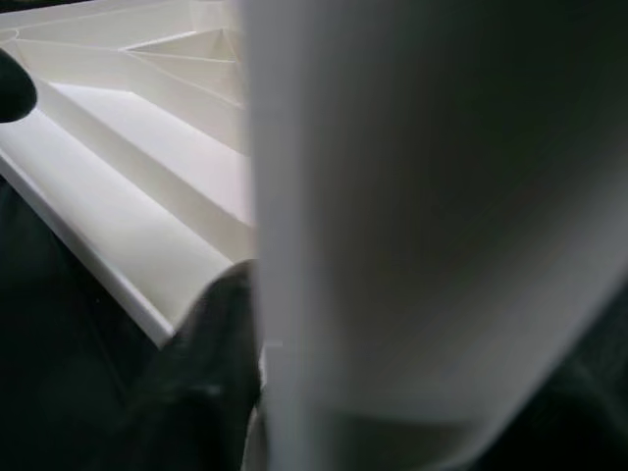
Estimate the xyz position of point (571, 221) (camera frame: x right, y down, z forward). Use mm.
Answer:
(64, -2, 98)

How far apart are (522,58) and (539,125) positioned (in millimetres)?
14

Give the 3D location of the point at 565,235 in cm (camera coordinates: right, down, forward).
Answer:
(6.5, 0.1, 10.2)

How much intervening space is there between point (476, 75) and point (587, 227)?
51 millimetres

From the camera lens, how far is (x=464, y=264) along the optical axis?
10.1 cm

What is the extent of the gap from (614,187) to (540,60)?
0.035 metres

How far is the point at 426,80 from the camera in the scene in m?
0.088

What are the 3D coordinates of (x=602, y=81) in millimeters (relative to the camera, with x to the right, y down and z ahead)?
(59, -30, 80)

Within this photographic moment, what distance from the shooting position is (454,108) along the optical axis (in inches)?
3.45

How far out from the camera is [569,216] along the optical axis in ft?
0.318

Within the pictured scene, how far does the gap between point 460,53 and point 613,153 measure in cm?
4.0

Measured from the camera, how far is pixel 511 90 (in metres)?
0.084

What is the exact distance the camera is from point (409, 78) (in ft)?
0.293

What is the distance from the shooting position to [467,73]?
8.6 centimetres

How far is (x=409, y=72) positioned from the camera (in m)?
0.089

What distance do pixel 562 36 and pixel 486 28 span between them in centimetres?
1.5

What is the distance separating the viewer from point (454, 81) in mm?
87
